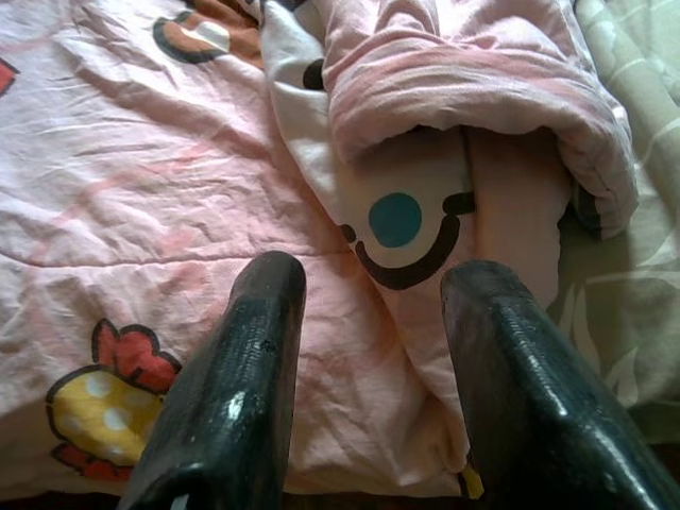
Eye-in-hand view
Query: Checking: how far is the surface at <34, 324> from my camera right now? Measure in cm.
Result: 23.3 cm
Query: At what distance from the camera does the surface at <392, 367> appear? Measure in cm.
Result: 20.4 cm
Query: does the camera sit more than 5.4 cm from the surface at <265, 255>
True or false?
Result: True
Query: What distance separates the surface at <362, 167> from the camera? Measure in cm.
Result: 20.5 cm
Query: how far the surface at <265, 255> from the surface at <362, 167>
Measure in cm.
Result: 11.2 cm
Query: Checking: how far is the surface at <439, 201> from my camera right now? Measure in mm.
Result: 201 mm
